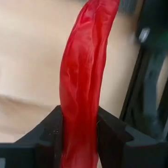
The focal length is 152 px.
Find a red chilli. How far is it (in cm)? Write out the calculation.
Pixel: (85, 70)
Endpoints: (60, 79), (100, 85)
Size in the image = sqrt((100 - 60)^2 + (85 - 79)^2) = 40 px
Actual size: about 2.4 cm
Depth = focal length * actual size / size in the image = 152 * 2.4 / 40 = 9.1 cm
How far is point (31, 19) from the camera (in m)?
0.17
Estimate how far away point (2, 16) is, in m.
0.17
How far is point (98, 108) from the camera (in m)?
0.10
